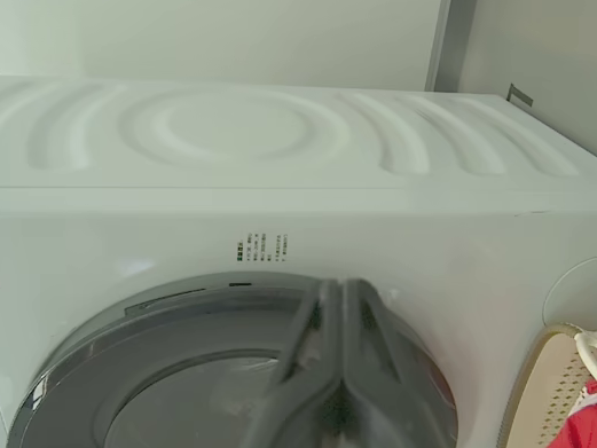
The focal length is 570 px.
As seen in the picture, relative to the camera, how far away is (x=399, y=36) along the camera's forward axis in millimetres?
953

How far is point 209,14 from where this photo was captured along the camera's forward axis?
0.891m

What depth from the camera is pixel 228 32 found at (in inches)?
35.70

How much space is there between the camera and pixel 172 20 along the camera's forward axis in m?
0.887

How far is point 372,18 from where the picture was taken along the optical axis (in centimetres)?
93.3

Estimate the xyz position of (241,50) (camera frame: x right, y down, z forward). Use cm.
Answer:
(-9.0, -26.9, 92.2)

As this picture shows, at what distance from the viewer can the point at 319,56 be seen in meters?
0.944

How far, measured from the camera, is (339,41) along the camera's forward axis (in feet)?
3.072

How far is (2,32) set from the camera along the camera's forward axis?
860mm

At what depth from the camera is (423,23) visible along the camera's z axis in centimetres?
94.7
